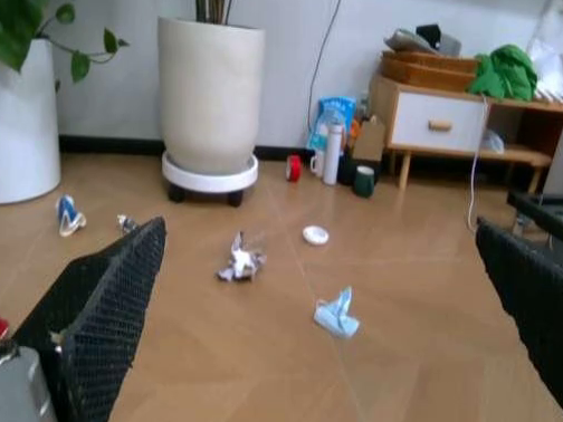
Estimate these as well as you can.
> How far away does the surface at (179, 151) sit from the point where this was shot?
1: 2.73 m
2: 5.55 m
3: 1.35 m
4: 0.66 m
3: 1.35 m
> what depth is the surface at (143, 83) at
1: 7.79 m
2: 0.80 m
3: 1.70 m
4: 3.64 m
3: 1.70 m
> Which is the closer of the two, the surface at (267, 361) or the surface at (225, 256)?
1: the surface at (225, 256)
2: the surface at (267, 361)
2: the surface at (267, 361)
